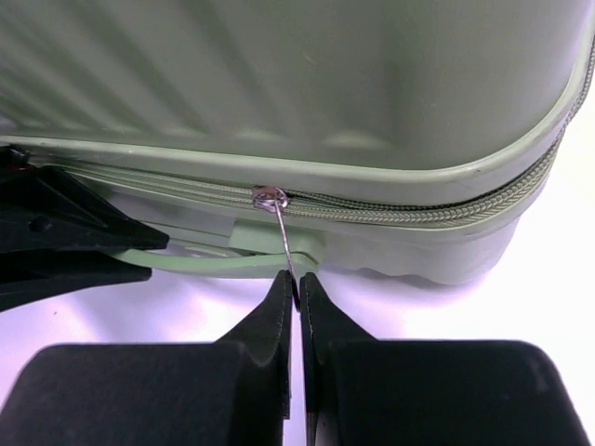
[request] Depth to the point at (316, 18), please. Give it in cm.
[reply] 7.5
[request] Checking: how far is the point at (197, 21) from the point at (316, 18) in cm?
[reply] 3.0
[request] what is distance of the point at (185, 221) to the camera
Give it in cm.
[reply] 21.3
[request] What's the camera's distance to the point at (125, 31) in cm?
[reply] 9.7
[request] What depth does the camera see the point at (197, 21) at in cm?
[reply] 8.6
